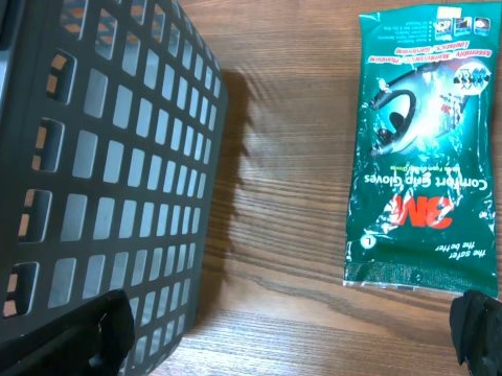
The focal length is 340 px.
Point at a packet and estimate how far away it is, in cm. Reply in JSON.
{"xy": [423, 208], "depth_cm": 33.0}
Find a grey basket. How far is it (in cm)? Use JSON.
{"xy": [92, 134], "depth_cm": 19.5}
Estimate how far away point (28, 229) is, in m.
0.162
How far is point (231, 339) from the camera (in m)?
0.381
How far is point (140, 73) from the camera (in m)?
0.234
